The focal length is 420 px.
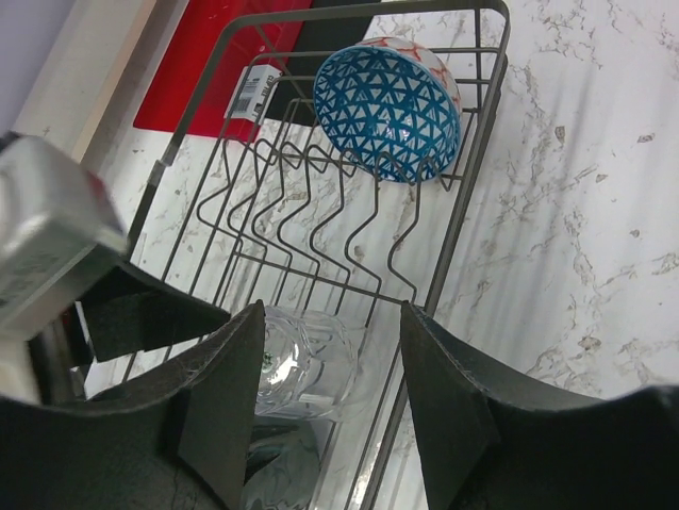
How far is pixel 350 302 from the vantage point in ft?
1.200

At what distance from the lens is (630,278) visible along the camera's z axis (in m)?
0.279

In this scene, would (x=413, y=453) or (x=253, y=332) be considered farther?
(x=413, y=453)

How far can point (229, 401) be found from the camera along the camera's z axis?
0.325 ft

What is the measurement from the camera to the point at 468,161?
233 millimetres

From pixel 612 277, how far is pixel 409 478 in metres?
0.203

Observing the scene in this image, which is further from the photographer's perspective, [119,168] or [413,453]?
[119,168]

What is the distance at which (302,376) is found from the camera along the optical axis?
0.244 meters

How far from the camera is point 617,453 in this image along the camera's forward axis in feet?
0.131

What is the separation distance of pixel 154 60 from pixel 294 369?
58.0 cm

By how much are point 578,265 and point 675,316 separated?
6.3cm

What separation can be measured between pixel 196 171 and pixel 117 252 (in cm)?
42.0

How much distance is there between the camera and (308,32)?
1.604 ft

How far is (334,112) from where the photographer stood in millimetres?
340

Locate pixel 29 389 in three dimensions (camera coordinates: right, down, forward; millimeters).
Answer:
(-104, 45, 137)

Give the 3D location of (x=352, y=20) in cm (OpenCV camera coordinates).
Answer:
(1.5, -26.1, 46.1)

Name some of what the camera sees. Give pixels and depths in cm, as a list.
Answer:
- blue patterned bowl (387,98): 34.4 cm

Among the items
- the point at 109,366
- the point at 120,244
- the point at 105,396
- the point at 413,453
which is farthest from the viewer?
the point at 109,366
